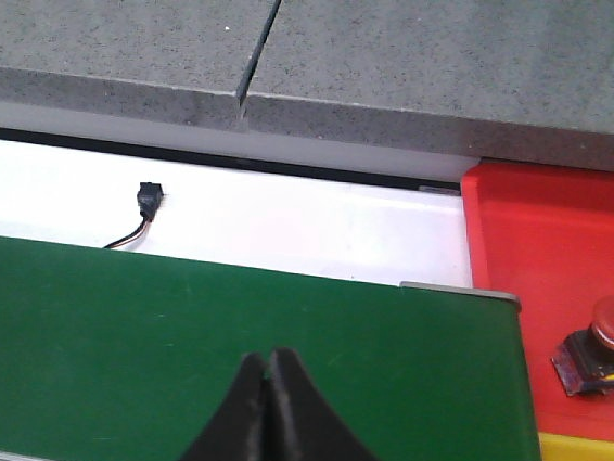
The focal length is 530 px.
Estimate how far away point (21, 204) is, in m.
0.511
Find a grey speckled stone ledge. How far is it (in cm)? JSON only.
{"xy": [509, 78], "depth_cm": 47.9}
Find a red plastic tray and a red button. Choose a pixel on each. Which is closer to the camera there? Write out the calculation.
Red plastic tray: pixel (540, 221), depth: about 49.3 cm
Red button: pixel (603, 314), depth: about 34.1 cm
Compare the depths: 34.1 < 49.3
Closer: red button
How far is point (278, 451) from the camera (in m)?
0.087
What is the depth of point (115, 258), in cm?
37.9
